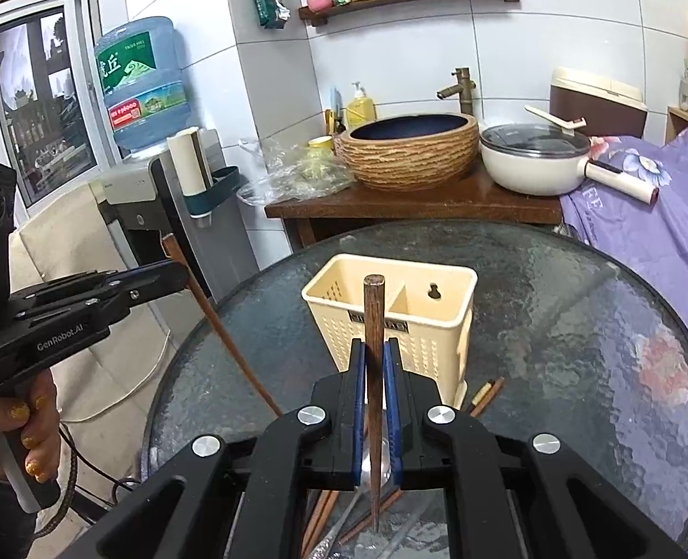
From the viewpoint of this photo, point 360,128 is 974 mm away.
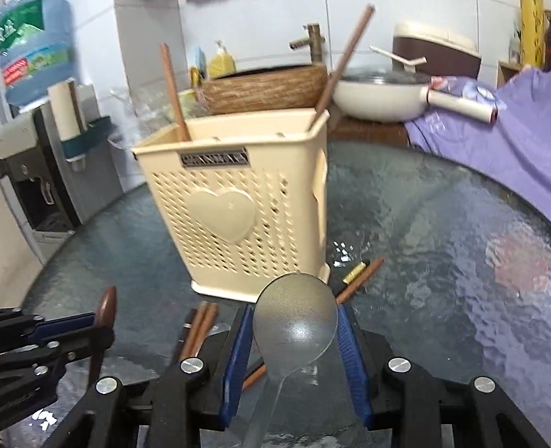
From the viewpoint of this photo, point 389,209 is 370 mm away.
